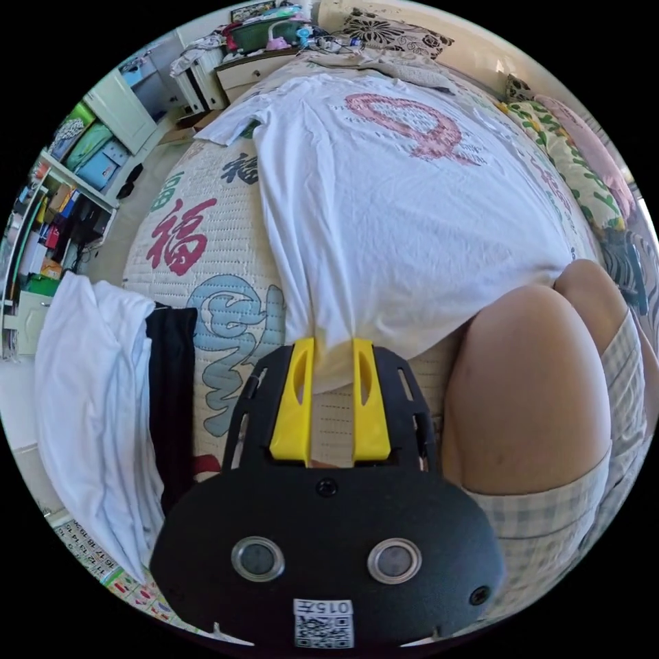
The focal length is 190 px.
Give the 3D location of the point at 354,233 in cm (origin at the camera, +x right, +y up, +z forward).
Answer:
(2.2, 10.1, 17.4)

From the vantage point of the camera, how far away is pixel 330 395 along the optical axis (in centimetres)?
17.8

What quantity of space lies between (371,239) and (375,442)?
17.5cm

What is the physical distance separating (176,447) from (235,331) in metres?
0.14

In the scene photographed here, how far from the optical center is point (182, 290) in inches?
6.85

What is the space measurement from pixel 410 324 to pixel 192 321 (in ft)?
0.70

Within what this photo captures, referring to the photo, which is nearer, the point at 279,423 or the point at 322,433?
the point at 279,423

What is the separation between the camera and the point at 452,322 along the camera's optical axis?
177 millimetres

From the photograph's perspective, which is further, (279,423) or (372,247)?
(372,247)

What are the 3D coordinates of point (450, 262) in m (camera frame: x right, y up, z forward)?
(0.127, 0.078, 0.175)

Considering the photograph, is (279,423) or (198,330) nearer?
(279,423)

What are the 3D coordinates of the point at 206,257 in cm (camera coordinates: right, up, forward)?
(-13.9, 8.6, 17.6)

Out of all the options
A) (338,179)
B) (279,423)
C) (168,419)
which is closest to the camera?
(279,423)

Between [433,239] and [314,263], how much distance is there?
13.1cm

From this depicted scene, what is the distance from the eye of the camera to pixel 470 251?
0.18m

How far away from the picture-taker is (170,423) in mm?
140

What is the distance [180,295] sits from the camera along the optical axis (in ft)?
0.57

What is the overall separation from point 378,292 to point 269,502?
0.17 m

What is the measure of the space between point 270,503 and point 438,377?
19.3 cm

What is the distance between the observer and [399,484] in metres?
0.04

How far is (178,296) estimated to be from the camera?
0.570 feet

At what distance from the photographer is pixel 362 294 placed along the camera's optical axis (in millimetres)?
176

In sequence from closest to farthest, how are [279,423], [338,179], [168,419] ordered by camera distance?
[279,423]
[168,419]
[338,179]
